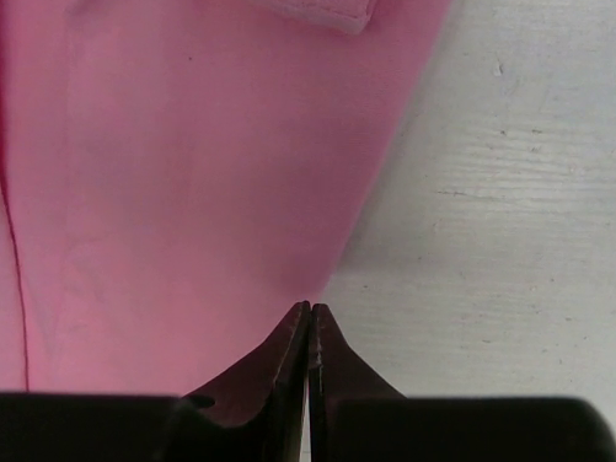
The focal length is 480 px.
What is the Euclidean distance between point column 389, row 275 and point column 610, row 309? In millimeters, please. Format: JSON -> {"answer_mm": 77}
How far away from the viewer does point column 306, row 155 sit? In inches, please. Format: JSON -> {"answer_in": 6.1}
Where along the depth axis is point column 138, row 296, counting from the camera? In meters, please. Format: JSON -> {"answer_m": 0.188}
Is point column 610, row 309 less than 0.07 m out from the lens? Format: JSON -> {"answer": false}
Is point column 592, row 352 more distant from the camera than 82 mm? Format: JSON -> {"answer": true}
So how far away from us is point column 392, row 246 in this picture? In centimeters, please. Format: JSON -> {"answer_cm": 16.4}
